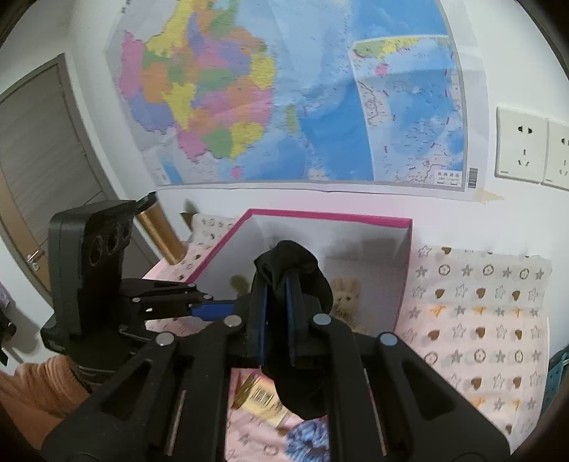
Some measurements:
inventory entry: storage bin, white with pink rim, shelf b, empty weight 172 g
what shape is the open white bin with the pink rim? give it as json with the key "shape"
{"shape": "rectangular"}
Looking from the camera, how much further away is the map at 285,89 than the spot at 292,263, in cm? Number only.
15.1
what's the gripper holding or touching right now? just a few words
a dark, soft, cloth-like thing
Between the spot at 292,263 and the map at 285,89, what's the distance, in cm? Number only.
25.6
The spot at pixel 404,251 is how far from the spot at pixel 451,176, in cm? Number only.
12.9
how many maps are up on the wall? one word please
one
Depth to the spot at pixel 447,320, please. Measure in cm. Number only.
21.6
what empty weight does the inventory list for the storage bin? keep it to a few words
172 g
